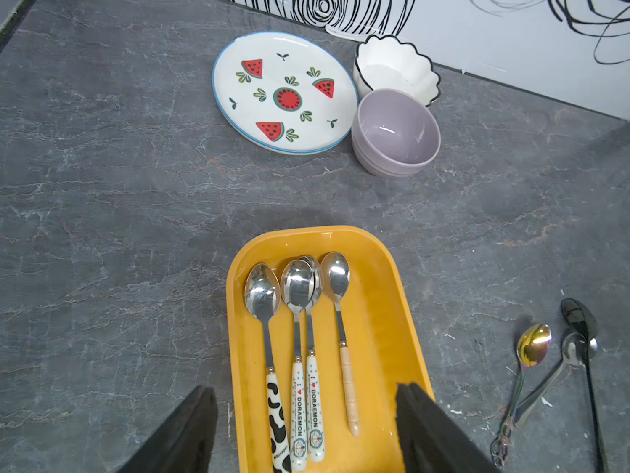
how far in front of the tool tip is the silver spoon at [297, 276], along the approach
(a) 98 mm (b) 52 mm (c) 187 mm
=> (c)
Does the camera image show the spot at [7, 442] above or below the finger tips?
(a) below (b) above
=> (a)
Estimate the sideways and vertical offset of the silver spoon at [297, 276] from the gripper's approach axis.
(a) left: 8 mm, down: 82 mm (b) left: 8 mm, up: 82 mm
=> (a)
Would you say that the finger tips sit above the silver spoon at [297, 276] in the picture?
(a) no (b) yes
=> (a)
